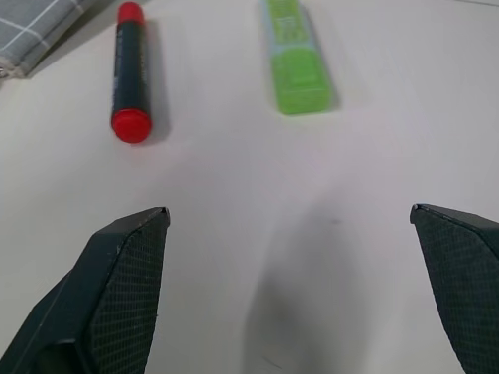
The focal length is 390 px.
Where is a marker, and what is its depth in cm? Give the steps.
Position in the image: (131, 70)
Edge pixels: (114, 72), (146, 72)
Apparent size = 146 − 114 = 32 px
Actual size ≈ 1.6 cm
Depth = focal length × actual size ÷ apparent size = 390 × 1.6 ÷ 32 = 19.5 cm
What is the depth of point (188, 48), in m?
0.238
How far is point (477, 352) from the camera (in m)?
0.073
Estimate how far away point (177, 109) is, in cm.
20.8
